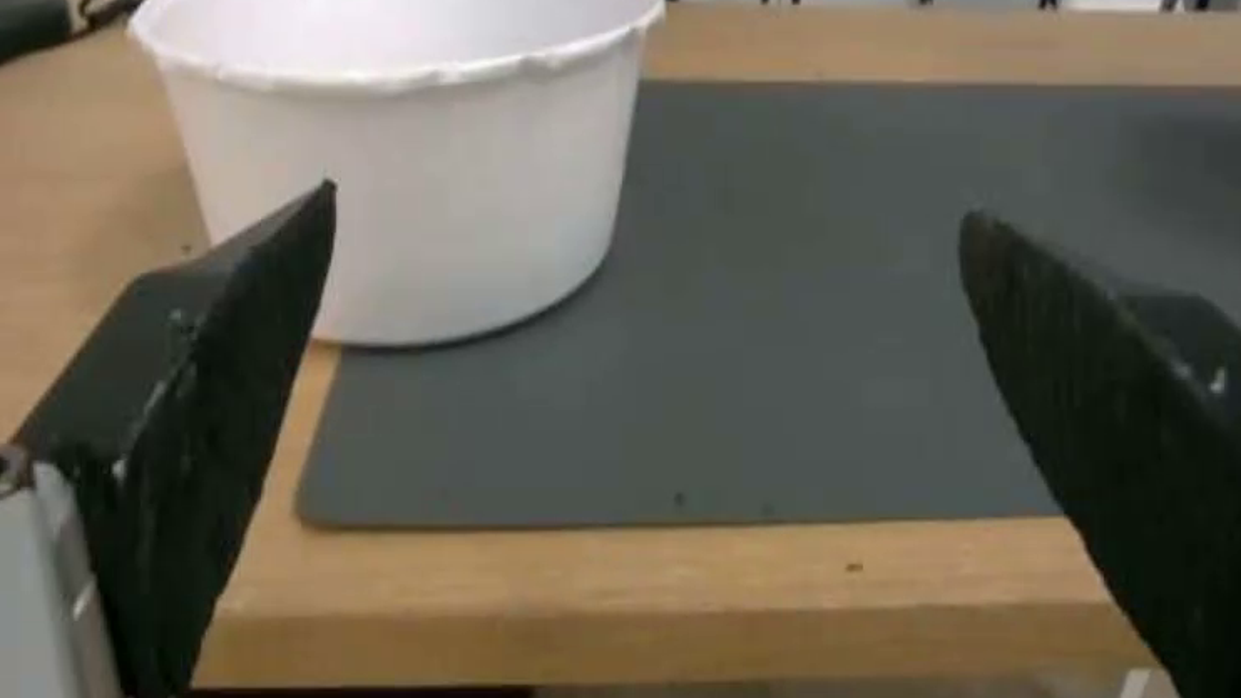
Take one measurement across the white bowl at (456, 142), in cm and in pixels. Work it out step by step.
Actual size ≈ 17.3 cm
Edge pixels: (184, 142), (626, 142)
Apparent size = 626 − 184 = 442 px
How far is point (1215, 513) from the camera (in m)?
0.08
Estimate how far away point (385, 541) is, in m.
0.25
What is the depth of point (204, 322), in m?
0.09
